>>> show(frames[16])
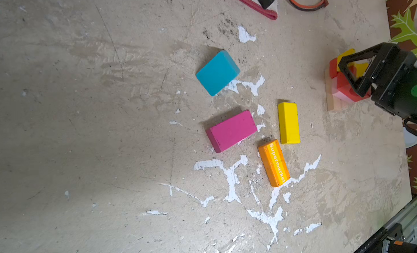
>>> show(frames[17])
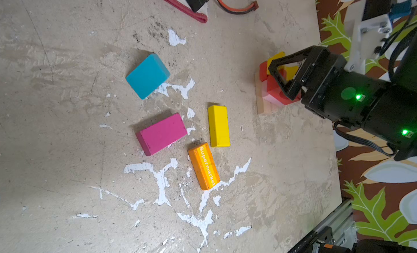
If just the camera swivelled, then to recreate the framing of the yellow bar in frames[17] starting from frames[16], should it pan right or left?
right
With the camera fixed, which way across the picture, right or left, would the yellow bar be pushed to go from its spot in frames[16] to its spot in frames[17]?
left
